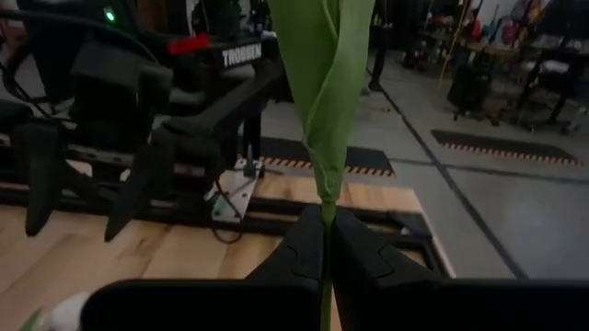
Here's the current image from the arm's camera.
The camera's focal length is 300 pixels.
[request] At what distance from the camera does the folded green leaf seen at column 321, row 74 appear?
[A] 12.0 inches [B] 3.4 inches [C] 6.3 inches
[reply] [B]
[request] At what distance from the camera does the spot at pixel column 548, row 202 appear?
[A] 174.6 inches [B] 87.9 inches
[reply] [B]
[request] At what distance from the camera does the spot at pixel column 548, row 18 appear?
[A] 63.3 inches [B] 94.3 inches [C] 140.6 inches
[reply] [C]
